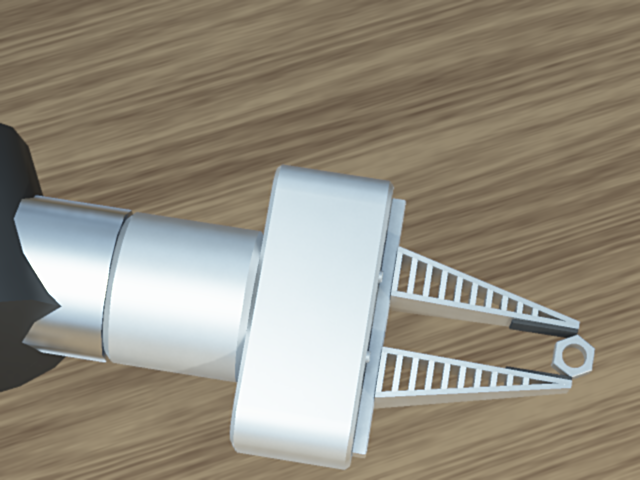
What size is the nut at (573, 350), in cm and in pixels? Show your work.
Real span ≈ 1.7 cm
Opposite edges: (570, 375), (576, 335)
Apparent span = √((576 - 570)² + (375 - 335)²) = 40 px
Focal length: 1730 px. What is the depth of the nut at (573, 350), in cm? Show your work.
Depth = focal length × real span / apparent span = 1730 × 1.7 / 40 = 73.5 cm
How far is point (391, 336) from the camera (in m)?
1.076
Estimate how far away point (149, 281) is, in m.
0.699
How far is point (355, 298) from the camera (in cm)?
70.3
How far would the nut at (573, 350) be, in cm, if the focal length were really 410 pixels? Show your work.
Depth = focal length × real span / apparent span = 410 × 1.7 / 40 = 17.4 cm
